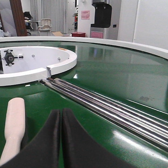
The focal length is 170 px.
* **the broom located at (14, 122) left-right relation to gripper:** Left
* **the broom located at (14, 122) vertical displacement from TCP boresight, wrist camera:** 121mm down
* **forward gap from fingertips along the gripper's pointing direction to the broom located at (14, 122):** 170mm
